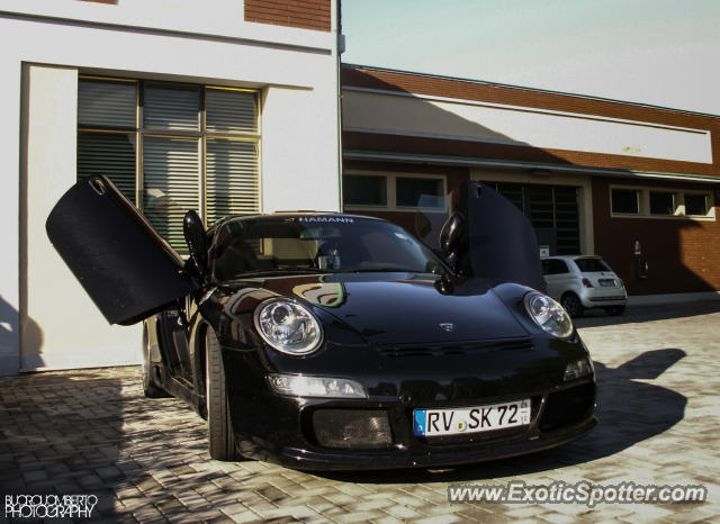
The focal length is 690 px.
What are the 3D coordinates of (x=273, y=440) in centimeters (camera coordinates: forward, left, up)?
(300, 38, -78)

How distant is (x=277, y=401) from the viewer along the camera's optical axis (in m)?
2.96

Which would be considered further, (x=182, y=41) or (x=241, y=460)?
(x=182, y=41)

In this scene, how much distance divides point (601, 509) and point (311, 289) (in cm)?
173

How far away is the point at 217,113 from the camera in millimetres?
9164

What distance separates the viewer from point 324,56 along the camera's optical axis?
9.29 m

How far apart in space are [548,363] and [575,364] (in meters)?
0.20

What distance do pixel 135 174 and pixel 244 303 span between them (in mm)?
5890

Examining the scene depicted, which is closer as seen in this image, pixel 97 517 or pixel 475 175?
pixel 97 517

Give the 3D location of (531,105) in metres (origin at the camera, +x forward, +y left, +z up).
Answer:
(19.27, -4.80, 4.40)

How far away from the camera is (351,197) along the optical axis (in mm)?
16641

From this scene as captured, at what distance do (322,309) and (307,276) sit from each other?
731 mm

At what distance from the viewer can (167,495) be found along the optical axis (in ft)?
10.2

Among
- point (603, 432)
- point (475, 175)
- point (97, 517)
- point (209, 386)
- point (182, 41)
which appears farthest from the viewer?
point (475, 175)

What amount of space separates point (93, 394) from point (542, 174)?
1552cm

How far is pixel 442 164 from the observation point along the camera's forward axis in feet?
57.8

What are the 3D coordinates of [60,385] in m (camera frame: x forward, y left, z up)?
(6.70, 2.92, -1.20)

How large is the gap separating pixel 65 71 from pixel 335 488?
675cm

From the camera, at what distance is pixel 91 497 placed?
3.12m

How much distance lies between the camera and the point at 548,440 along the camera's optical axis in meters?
3.14

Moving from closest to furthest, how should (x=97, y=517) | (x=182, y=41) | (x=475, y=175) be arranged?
(x=97, y=517), (x=182, y=41), (x=475, y=175)

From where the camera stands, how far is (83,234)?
4352mm

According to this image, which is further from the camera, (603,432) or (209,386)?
(603,432)
